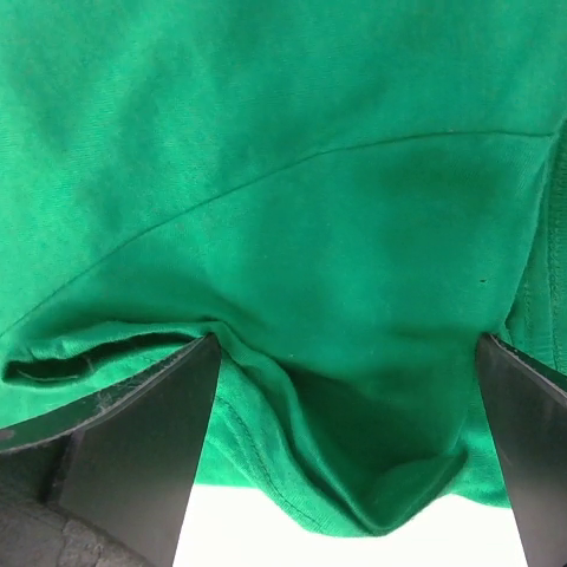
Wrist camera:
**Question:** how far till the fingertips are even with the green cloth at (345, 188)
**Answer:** 26 millimeters.

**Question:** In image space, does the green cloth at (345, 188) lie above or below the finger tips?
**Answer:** Above.

